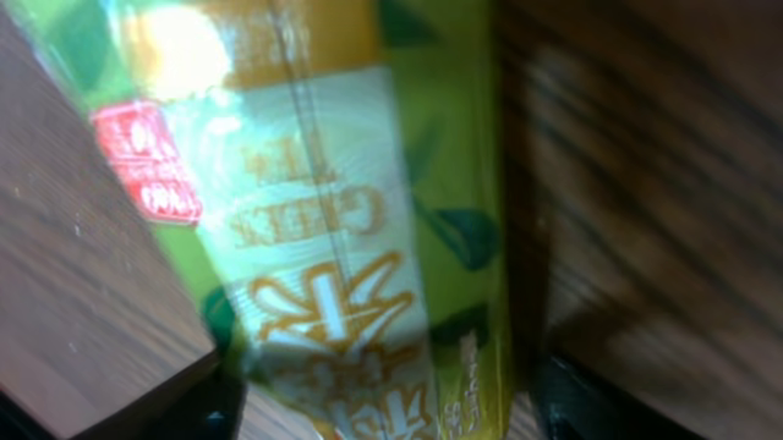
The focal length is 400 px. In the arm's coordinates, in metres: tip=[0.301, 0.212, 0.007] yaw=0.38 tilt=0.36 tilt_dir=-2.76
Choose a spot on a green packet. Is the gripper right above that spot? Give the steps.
Green packet: at (289, 115)
Spot straight below the gripper: (387, 363)
Offset right in the picture ≈ -0.005 m
Offset up in the picture ≈ 0.061 m
Picture right, in the arm's axes = (cos(yaw), sin(yaw)) = (cos(0.38), sin(0.38)) = (0.929, 0.371)
Picture up, in the arm's axes = (-sin(yaw), cos(yaw)) = (-0.371, 0.929)
Move = offset right × picture right + offset up × picture up = -0.005 × (0.929, 0.371) + 0.061 × (-0.371, 0.929) = (-0.027, 0.055) m
Target = tip + move = (0.301, 0.212) + (-0.027, 0.055) = (0.274, 0.267) m
Length of the move = √((-0.027)² + 0.055²) = 0.061 m
Lined up (within 0.02 m)? 0.061 ≥ 0.02, so no
